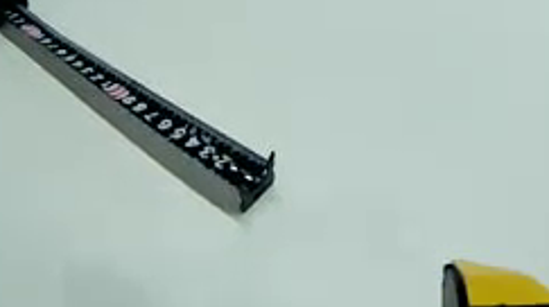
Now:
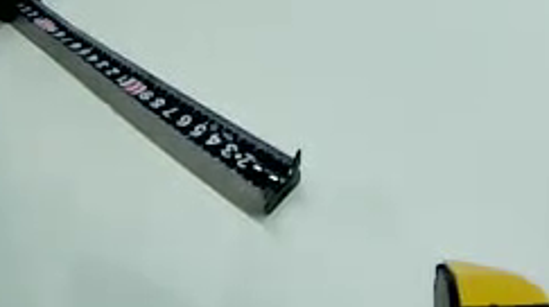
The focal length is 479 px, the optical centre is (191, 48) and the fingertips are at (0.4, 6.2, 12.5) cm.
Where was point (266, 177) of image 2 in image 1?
[242, 177]
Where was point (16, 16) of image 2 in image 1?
[4, 23]
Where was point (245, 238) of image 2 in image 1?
[222, 237]
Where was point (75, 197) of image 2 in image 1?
[60, 197]
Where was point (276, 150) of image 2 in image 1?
[251, 151]
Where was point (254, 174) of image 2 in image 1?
[230, 175]
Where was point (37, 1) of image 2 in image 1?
[24, 8]
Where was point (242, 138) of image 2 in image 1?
[220, 141]
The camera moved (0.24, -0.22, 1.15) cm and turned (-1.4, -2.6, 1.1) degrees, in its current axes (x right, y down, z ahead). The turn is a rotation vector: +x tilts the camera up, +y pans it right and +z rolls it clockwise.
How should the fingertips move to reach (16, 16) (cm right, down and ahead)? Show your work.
Same point in image 1: (4, 23)
Lens distortion: too large to triangulate
Depth: about 33.7 cm
Right of the camera: about -12.9 cm
Down from the camera: about -2.3 cm
From the fingertips = (right, down, depth) - fingertips = (-12.9, -2.3, 33.7) - (0.4, 6.2, 12.5) = (-13.3, -8.5, 21.2) cm
Would the fingertips close on that exact spot? no
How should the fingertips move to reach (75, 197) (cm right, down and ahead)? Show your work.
Same point in image 1: (60, 197)
Lens distortion: too large to triangulate
Depth: about 22.5 cm
Right of the camera: about -5.7 cm
Down from the camera: about 7.4 cm
From the fingertips = (right, down, depth) - fingertips = (-5.7, 7.4, 22.5) - (0.4, 6.2, 12.5) = (-6.1, 1.2, 10.0) cm
Would the fingertips close on that exact spot? no
